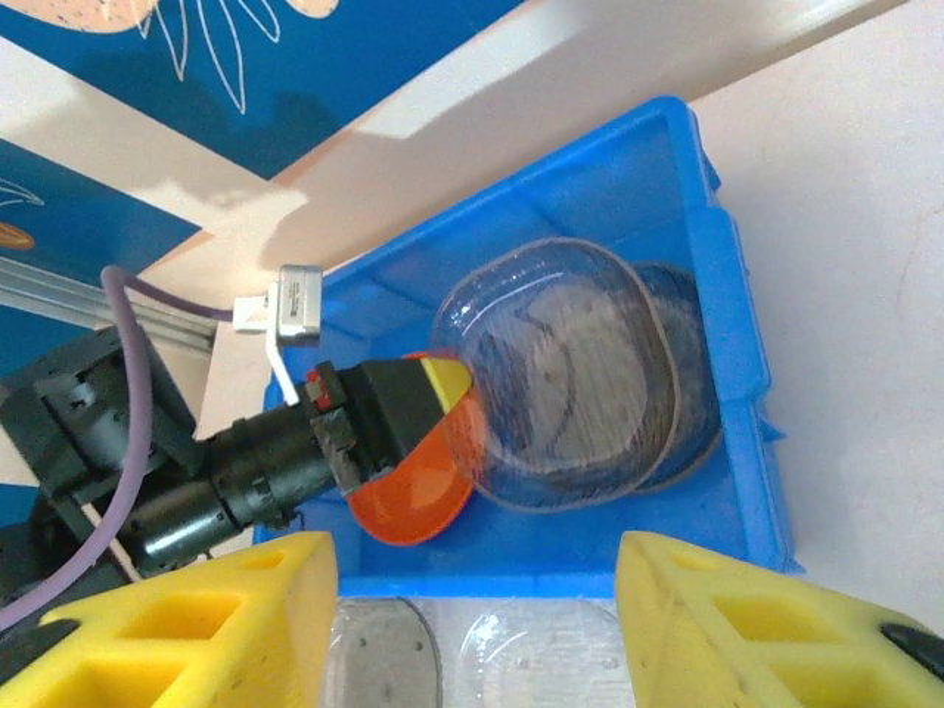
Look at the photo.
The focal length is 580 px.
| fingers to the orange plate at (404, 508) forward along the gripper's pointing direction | 28 cm |
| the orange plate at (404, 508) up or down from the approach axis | down |
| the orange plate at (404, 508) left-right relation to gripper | left |
